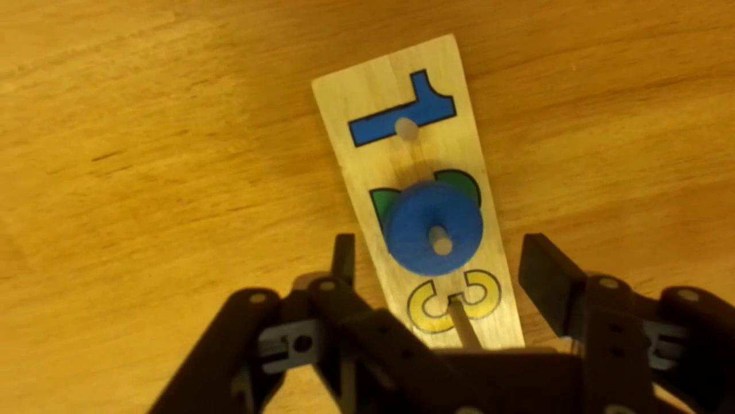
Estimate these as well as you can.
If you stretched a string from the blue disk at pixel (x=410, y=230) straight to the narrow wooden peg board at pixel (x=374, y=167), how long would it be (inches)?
1.1in
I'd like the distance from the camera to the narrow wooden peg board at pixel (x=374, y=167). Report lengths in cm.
16.6cm
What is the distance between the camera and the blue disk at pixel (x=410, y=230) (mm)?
162mm
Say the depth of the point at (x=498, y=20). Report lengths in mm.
155mm
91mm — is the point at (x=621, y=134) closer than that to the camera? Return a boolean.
false
